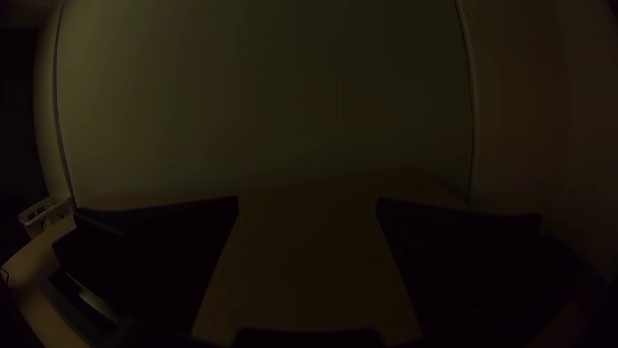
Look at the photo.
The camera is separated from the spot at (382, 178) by 0.518 meters.
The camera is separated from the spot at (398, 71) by 0.546 meters.
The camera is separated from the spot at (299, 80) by 0.553 meters.
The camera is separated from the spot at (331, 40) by 0.528 meters.
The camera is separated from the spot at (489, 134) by 0.538 meters.
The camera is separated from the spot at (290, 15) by 0.511 meters.
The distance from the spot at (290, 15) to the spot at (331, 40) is 0.129 meters.
